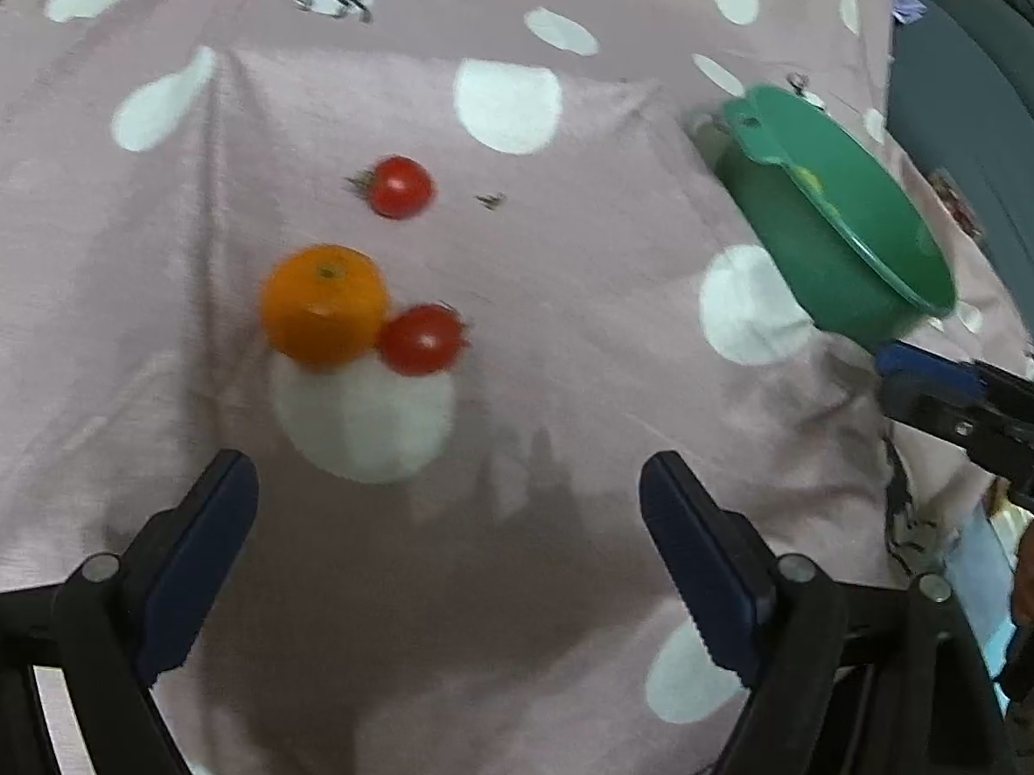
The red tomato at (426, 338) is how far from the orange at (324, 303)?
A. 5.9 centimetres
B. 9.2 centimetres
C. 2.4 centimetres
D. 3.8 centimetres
D. 3.8 centimetres

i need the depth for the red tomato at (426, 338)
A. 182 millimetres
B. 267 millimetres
A. 182 millimetres

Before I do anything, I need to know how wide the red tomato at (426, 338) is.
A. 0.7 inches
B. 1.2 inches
B. 1.2 inches

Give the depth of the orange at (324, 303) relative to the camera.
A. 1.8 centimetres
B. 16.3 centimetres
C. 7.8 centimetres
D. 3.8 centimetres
B. 16.3 centimetres

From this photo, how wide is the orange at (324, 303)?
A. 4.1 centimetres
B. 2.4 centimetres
A. 4.1 centimetres

